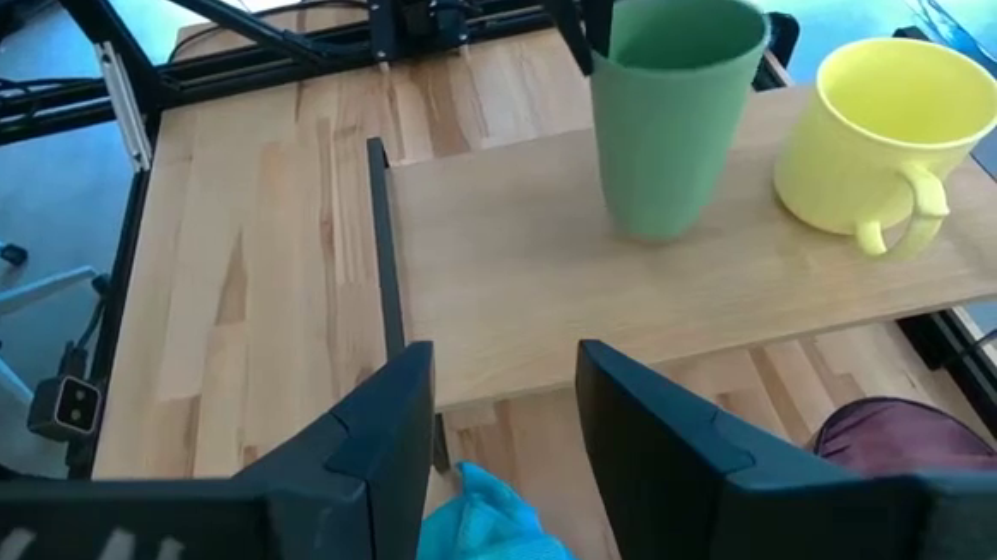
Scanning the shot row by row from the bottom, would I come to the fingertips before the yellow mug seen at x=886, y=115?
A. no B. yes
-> B. yes
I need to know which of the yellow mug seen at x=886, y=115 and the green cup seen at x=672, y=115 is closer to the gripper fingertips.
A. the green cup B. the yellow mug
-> A. the green cup
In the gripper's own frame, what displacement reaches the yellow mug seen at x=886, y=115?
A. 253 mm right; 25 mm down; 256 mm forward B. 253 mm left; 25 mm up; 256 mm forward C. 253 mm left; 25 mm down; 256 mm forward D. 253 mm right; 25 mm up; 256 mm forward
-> D. 253 mm right; 25 mm up; 256 mm forward
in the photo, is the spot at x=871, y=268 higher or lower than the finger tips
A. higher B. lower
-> A. higher
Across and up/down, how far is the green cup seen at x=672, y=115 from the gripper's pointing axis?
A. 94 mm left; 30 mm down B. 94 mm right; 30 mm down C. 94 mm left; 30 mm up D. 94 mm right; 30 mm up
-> D. 94 mm right; 30 mm up
